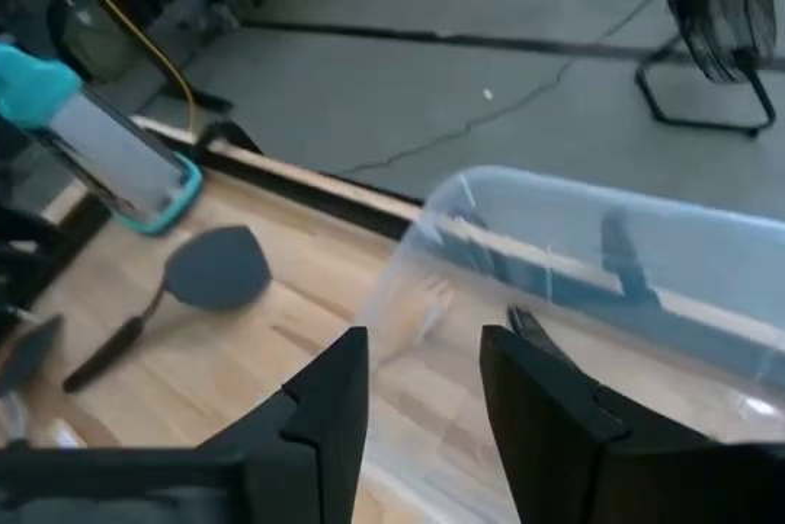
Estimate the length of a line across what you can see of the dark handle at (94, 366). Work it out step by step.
Actual size ≈ 12.4 cm
Opposite edges: (68, 392), (143, 319)
Size in pixels = sqrt((143 - 68)^2 + (392 - 319)^2) = 105 px
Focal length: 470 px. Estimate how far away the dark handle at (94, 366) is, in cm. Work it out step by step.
Depth = focal length * actual size / size in pixels = 470 * 12.4 / 105 = 55.5 cm
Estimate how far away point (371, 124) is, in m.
2.060
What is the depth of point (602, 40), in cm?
177.6
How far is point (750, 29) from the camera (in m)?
1.054
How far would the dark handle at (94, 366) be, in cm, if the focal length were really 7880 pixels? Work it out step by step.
Depth = focal length * actual size / size in pixels = 7880 * 12.4 / 105 = 930.6 cm
